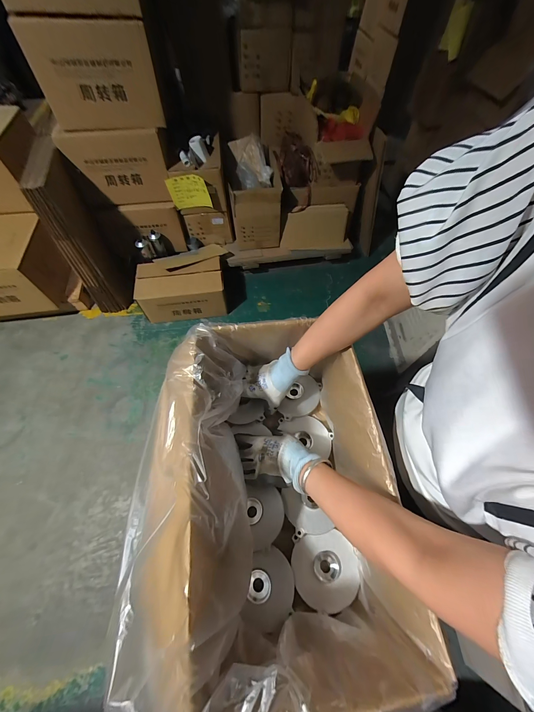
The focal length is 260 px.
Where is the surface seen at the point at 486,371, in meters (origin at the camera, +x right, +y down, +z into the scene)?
(0.179, 0.012, 0.213)

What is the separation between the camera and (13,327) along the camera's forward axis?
151.4cm

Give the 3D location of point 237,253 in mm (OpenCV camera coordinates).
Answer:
(-176, -613, 1557)

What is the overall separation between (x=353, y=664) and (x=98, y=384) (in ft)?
4.69

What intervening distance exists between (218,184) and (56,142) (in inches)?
25.69

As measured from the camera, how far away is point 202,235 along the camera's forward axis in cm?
153.0

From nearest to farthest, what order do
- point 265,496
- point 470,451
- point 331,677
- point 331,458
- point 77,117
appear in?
point 470,451 < point 331,677 < point 265,496 < point 331,458 < point 77,117

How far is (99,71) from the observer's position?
981 mm

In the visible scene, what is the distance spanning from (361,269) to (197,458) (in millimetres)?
1708

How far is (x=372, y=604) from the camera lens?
0.35m

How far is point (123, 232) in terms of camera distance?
140.3 centimetres

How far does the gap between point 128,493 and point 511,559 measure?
4.102 ft

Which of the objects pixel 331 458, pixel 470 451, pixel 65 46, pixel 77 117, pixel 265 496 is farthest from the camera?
pixel 77 117

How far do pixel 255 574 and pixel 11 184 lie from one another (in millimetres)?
1895

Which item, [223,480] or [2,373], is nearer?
[223,480]

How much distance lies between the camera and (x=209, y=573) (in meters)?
0.31

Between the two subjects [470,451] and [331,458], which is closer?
[470,451]

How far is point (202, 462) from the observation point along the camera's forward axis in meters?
0.31

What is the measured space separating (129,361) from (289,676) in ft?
4.50

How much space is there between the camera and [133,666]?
0.23m

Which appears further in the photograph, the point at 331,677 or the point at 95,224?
the point at 95,224

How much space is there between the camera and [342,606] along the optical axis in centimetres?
41.1

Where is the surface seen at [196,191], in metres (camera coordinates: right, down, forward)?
(-0.348, -0.815, 1.295)
